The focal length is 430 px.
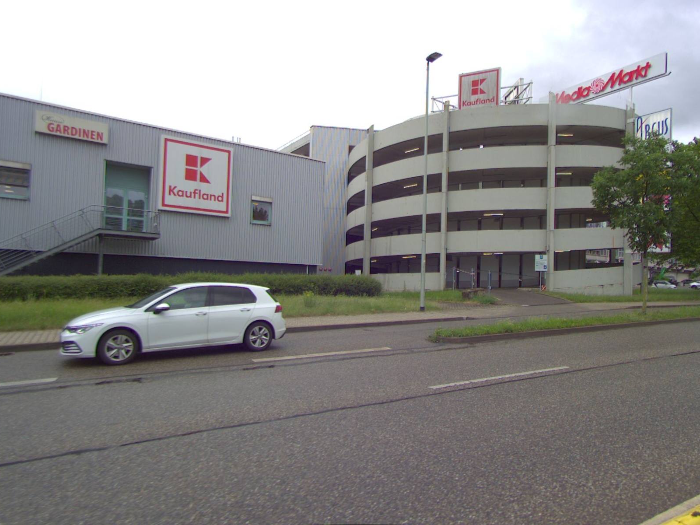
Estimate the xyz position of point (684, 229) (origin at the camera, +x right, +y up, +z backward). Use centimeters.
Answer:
(2853, 273, -3596)

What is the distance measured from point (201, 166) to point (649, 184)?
21.9m

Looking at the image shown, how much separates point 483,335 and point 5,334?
37.6 ft

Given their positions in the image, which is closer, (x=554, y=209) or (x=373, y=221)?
(x=554, y=209)

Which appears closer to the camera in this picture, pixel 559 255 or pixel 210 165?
pixel 210 165

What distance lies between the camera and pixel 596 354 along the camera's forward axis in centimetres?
822

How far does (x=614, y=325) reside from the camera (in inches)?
514

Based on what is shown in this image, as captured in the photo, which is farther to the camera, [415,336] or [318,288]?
[318,288]

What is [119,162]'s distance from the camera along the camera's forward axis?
955 inches

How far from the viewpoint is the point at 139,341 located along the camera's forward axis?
8.01 meters

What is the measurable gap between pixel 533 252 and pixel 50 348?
1079 inches

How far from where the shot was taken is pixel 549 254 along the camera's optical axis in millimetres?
29567

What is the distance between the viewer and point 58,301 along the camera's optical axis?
1335 cm

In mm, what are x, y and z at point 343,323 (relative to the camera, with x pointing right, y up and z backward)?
(-199, -1868, -13781)

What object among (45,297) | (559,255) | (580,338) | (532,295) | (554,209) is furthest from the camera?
(559,255)

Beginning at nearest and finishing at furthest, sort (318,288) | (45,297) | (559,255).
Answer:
(45,297) < (318,288) < (559,255)

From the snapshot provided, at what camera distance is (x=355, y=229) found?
43.3 m

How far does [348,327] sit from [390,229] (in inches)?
1164

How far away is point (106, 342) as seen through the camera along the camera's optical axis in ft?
25.5

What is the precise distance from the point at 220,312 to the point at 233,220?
733 inches

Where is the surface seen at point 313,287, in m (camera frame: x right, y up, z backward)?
(-1.76, -1.16, -20.60)

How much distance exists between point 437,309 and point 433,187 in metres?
20.7

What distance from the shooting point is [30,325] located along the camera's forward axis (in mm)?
11521
